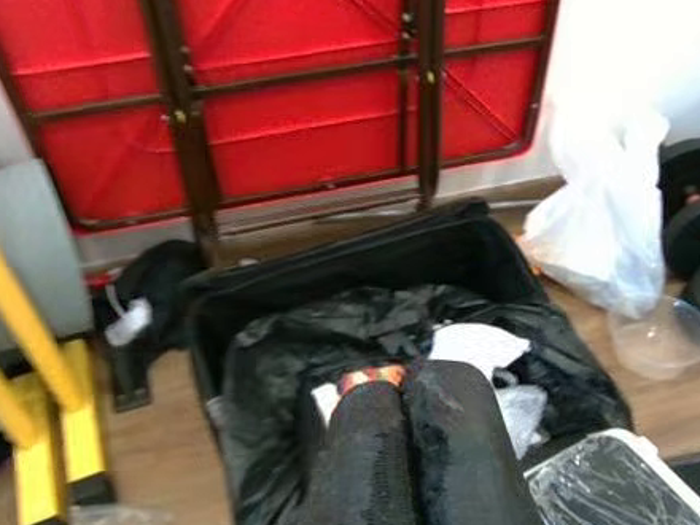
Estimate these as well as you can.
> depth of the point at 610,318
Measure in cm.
I'd say 115.5 centimetres.
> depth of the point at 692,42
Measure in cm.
I'd say 126.5 centimetres.
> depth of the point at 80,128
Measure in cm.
I'd say 99.7 centimetres.
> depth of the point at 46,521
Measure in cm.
I'd say 89.8 centimetres.
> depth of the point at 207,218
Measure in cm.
I'd say 108.5 centimetres.
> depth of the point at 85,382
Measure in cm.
I'd say 106.3 centimetres.
